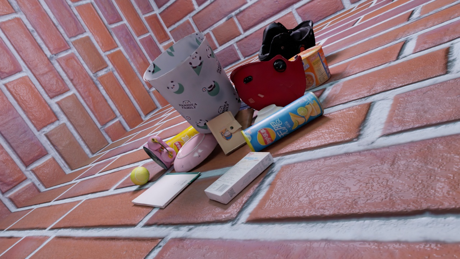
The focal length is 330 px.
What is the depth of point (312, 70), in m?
1.104
